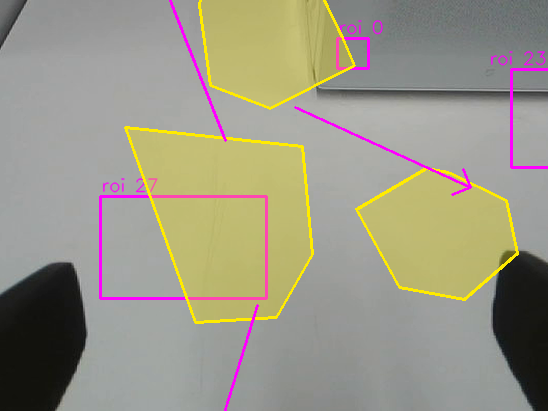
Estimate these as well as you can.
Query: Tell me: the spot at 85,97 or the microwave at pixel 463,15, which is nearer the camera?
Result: The microwave at pixel 463,15 is in front.
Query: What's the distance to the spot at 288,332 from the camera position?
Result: Close to 44.2 cm.
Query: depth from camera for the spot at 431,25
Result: 55.5 cm from the camera.
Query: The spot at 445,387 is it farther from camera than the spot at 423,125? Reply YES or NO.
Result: NO
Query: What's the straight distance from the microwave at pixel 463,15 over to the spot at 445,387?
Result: Somewhere around 32.1 cm.
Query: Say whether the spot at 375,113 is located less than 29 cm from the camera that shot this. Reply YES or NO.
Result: NO
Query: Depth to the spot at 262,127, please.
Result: It's 60.4 cm away.
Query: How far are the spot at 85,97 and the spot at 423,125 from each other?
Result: Roughly 33.4 cm in a straight line.
